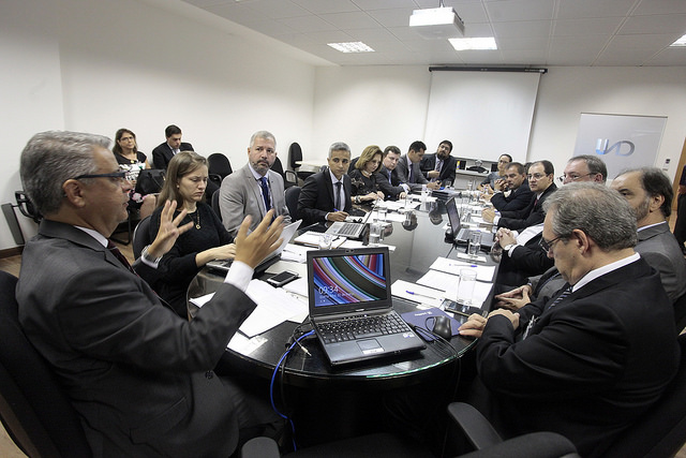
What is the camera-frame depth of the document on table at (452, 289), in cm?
173.2
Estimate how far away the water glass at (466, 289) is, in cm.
162.6
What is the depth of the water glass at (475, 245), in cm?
228.3
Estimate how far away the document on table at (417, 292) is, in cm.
159.6
